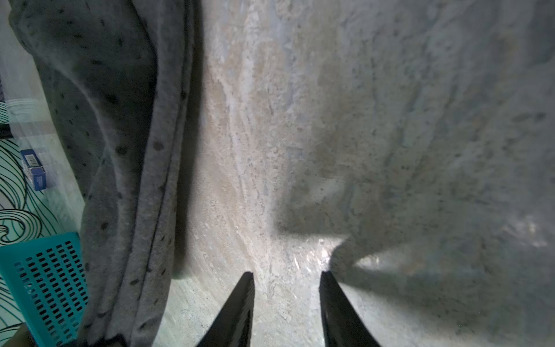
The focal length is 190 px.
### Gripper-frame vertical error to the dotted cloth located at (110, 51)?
9.6cm up.

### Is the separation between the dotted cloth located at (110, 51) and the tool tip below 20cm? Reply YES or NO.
YES.

